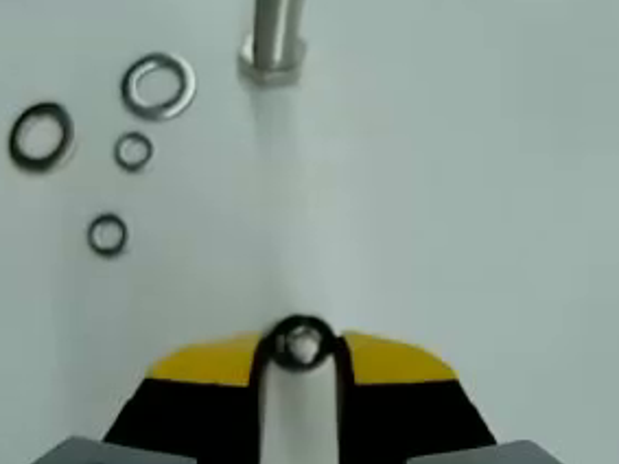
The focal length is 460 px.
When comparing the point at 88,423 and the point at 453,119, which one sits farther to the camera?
the point at 453,119

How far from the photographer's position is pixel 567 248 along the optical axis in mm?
207

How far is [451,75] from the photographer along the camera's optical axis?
0.731ft

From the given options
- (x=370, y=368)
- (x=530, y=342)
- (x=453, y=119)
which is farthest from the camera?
(x=453, y=119)

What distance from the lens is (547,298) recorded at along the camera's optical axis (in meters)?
0.199

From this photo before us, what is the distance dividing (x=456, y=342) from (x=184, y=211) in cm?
12.7

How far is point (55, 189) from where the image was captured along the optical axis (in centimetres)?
18.2

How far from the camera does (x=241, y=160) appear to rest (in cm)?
19.7

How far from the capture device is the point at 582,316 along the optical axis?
0.199m

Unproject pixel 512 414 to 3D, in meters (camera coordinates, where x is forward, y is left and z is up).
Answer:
(0.183, -0.090, -0.085)

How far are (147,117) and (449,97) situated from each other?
14.7 centimetres

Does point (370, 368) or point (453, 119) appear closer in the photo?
point (370, 368)

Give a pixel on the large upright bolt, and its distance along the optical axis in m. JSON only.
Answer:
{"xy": [276, 12], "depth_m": 0.164}

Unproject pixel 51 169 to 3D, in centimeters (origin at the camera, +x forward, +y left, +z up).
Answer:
(18.4, 11.5, 2.4)

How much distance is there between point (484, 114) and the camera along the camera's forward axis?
0.719 feet

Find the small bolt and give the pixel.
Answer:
(302, 349)

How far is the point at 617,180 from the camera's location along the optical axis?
8.73 inches

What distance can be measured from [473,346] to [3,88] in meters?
0.253

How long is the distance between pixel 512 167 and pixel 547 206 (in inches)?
1.07
